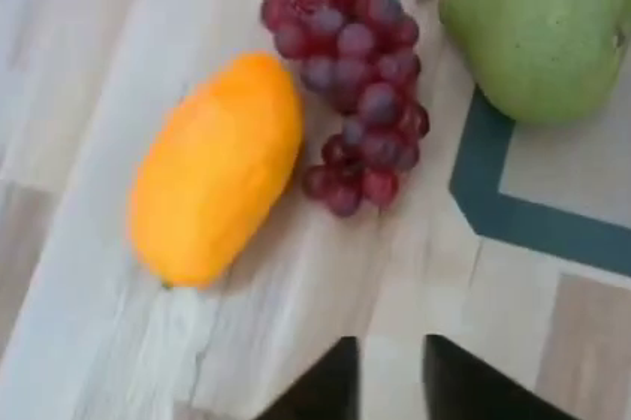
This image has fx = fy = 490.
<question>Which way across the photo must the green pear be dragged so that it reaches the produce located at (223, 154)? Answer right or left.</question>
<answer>Left.</answer>
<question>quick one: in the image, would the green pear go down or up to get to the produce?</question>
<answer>Down.</answer>
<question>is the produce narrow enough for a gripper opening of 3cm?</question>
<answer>No.</answer>
